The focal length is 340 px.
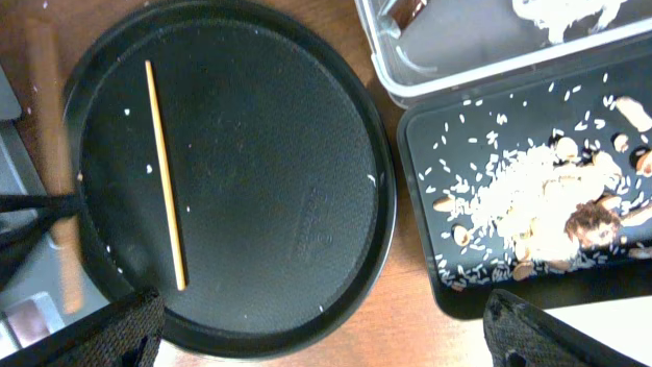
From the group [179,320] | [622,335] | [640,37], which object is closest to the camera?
[640,37]

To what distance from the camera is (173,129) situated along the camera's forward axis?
1.126ft

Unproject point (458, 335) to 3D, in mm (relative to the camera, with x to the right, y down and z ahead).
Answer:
(130, 149, 332)

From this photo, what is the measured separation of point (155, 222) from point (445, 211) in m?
0.302

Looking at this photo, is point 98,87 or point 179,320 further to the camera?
point 179,320

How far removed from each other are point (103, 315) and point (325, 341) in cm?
32.4

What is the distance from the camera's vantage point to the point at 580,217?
0.944 ft

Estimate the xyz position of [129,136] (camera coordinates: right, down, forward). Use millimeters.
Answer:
(-208, -50, 354)

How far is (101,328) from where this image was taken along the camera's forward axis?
69 mm

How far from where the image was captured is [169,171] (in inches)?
13.89

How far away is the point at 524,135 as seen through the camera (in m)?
0.288

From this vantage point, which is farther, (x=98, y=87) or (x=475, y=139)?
(x=98, y=87)

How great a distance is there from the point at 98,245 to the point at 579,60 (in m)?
0.510

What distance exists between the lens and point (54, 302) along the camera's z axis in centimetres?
34.6

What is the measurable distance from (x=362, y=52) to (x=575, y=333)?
0.902ft

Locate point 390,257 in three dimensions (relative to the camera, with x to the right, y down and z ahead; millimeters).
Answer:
(62, 72, 331)

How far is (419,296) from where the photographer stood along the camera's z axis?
1.091ft

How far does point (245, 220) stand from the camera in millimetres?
348

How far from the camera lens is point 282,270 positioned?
0.350m

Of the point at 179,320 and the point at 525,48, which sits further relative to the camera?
the point at 179,320

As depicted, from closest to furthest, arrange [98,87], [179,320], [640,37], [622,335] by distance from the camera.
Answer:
[640,37], [622,335], [98,87], [179,320]

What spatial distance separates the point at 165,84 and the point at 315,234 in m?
0.212

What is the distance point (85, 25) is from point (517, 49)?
16.38 inches
